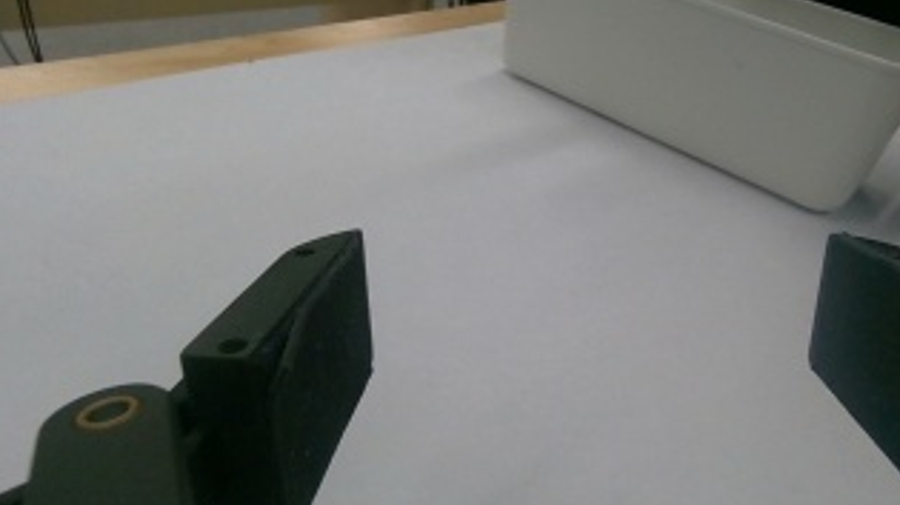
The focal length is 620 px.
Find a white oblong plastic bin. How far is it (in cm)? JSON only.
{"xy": [767, 81], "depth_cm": 34.9}
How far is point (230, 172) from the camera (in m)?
0.31
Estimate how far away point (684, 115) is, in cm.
39.0
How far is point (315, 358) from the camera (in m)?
0.08
